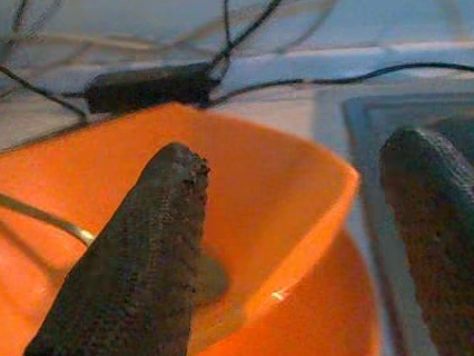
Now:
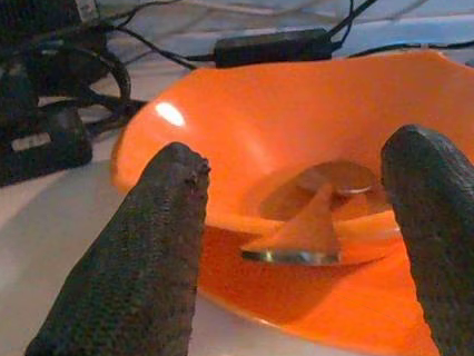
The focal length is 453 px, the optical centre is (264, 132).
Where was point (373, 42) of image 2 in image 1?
[258, 78]
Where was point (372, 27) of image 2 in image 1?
[257, 61]
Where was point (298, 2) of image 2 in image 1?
[178, 36]
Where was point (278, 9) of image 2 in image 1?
[158, 43]
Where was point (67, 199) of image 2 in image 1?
out of view
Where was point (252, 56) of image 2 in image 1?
[124, 94]
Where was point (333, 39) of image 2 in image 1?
[211, 76]
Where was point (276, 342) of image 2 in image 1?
out of view
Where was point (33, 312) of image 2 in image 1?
out of view
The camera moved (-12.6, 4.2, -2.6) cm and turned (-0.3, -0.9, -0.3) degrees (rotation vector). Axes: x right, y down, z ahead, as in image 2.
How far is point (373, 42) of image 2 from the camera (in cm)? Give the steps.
Same point in image 1: (258, 78)
Lens distortion: small
With the camera's turn undone = (258, 78) rotated by (0.3, 0.9, 0.3) degrees = (265, 76)
Parallax in x = 265 - 373 = -108 px
Pixels from centre = 265 - 264 = 1 px
Depth = (focal length * move right - pixels from centre * move ahead) / parallax = (453 * (-12.6) - 1 * (-2.6)) / (-108) = (-5707.8 - (-2.6)) / (-108) = -5705.2 / (-108) = 52.8 cm
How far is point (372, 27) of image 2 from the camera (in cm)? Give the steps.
Same point in image 1: (257, 61)
Lens distortion: small
With the camera's turn undone = (257, 61) rotated by (0.3, 0.9, 0.3) degrees = (264, 59)
Parallax in x = 264 - 372 = -108 px
Pixels from centre = 264 - 264 = 0 px
Depth = (focal length * move right - pixels from centre * move ahead) / parallax = (453 * (-12.6) - 0 * (-2.6)) / (-108) = (-5707.8 - 0) / (-108) = -5707.8 / (-108) = 52.9 cm
